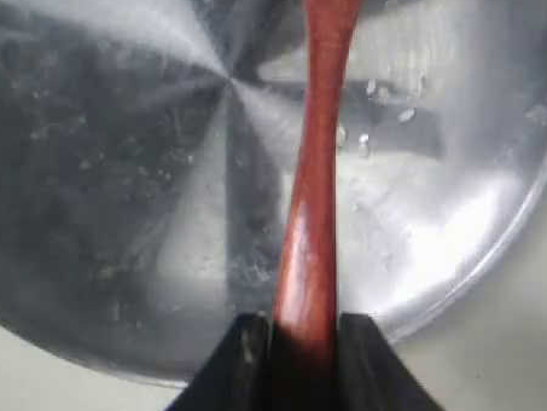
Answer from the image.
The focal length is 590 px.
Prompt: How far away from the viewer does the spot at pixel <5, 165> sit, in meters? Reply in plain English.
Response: The distance between the lens and the spot at pixel <5, 165> is 0.176 meters.

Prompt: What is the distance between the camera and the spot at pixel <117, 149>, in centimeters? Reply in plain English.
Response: The spot at pixel <117, 149> has a depth from the camera of 17.9 centimeters.

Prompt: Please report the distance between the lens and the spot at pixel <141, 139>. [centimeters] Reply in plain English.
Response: The z-distance from the camera to the spot at pixel <141, 139> is 17.9 centimeters.

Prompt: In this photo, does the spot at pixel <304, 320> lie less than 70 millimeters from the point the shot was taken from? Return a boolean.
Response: false

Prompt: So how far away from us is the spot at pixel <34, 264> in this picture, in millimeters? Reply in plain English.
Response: Seen from the camera, the spot at pixel <34, 264> lies at a depth of 183 millimeters.

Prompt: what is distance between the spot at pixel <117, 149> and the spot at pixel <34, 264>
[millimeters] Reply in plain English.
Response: distance from the spot at pixel <117, 149> to the spot at pixel <34, 264> is roughly 42 millimeters

